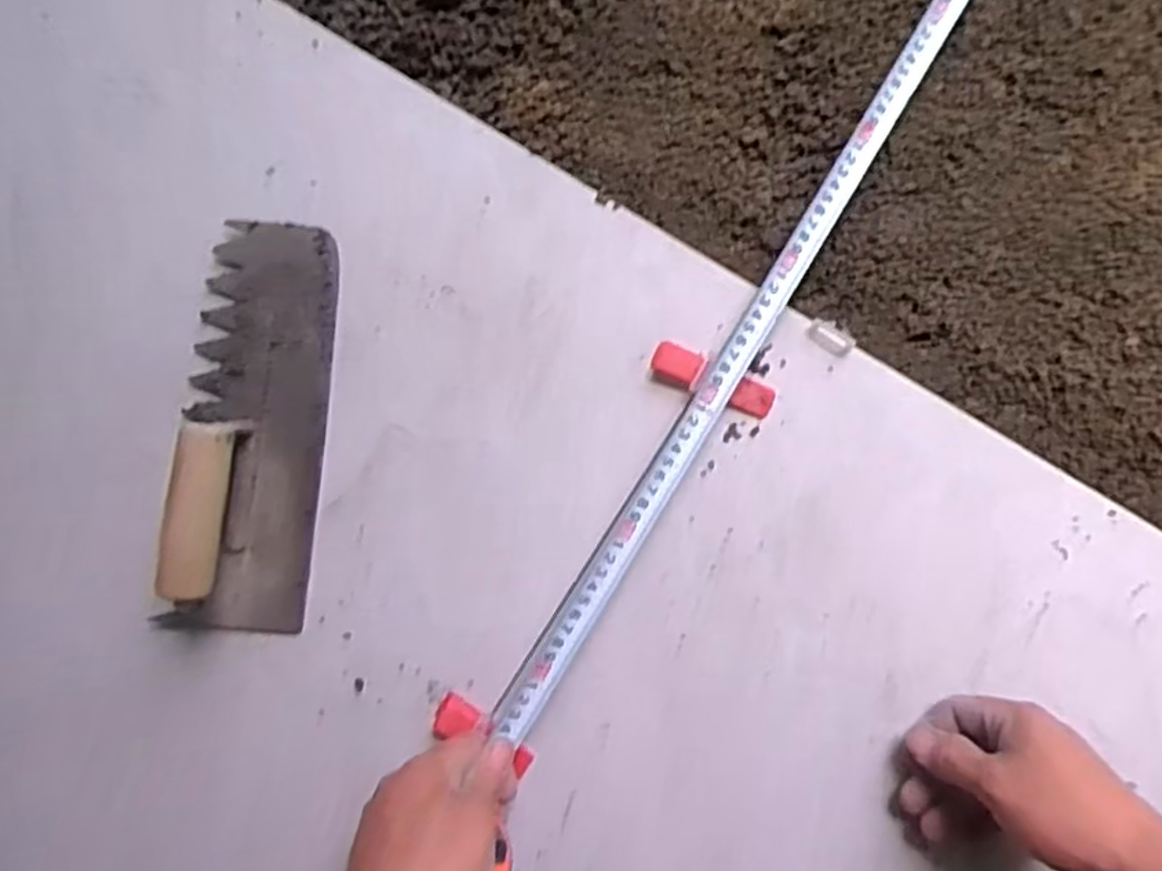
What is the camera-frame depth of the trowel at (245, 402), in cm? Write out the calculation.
Opposite edges: (273, 221), (227, 631)
Real size across the line of sight ~ 27.0 cm
Size in the image = sqrt((273 - 227)**2 + (631 - 221)**2) = 413 px
Focal length ~ 840 px
Depth = focal length * real size / size in the image = 840 * 27.0 / 413 = 54.9 cm
